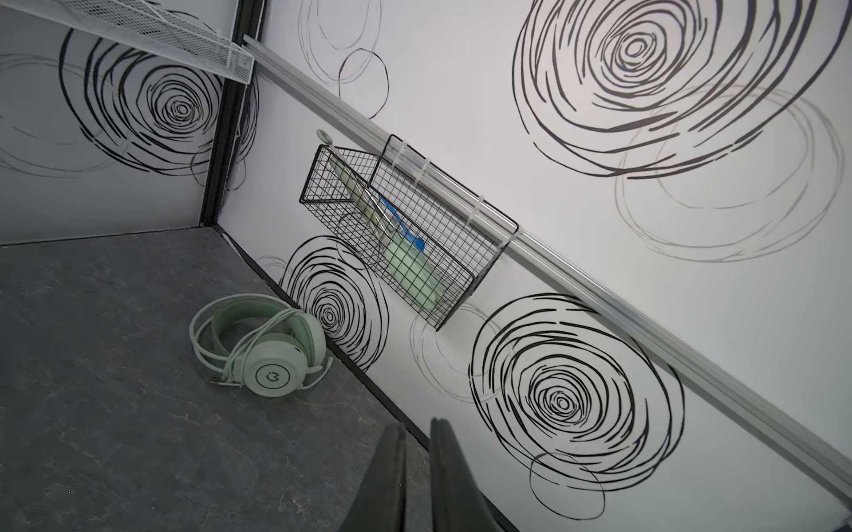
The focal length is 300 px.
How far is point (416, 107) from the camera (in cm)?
51.9
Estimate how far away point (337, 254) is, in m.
0.676
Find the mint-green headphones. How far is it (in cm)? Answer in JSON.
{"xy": [279, 353], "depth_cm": 47.0}
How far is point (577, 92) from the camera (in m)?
0.407
